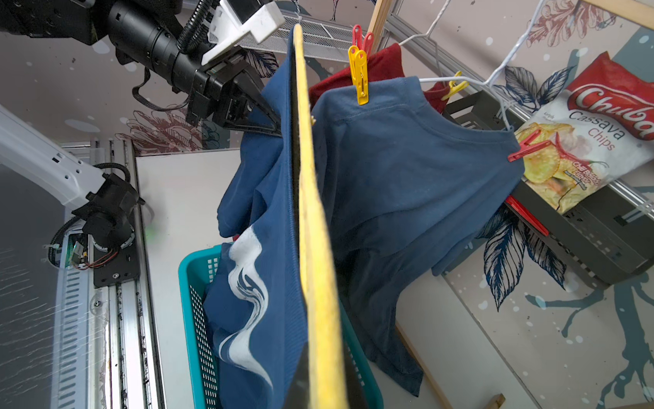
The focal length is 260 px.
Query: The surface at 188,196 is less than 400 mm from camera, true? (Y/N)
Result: N
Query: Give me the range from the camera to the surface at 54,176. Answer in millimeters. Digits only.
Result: 398
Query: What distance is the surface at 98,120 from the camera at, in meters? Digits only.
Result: 0.663
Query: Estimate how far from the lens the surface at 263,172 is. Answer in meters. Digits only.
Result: 0.353
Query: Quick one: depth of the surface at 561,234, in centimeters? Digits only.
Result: 42.6
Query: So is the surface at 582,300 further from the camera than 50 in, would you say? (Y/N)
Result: N
